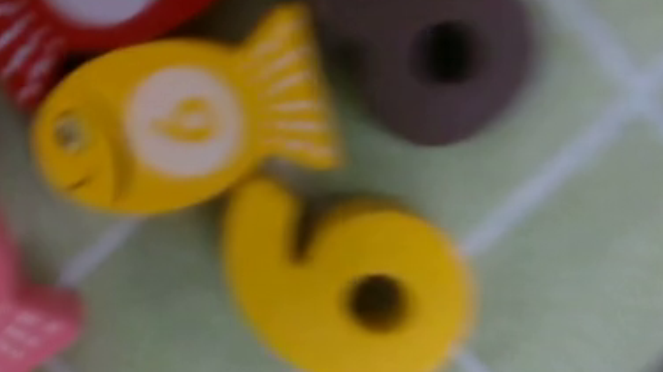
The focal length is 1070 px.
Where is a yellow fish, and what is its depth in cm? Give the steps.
Location: (156, 126)
Endpoints: (37, 159), (322, 83)
Apparent size = sqrt((322 - 37)**2 + (159 - 83)**2) = 295 px
Physical size ~ 3.8 cm
Depth = focal length * physical size / apparent size = 1070 * 3.8 / 295 = 13.8 cm
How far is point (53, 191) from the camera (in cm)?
15.3
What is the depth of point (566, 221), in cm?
16.4
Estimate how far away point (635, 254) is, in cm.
16.7
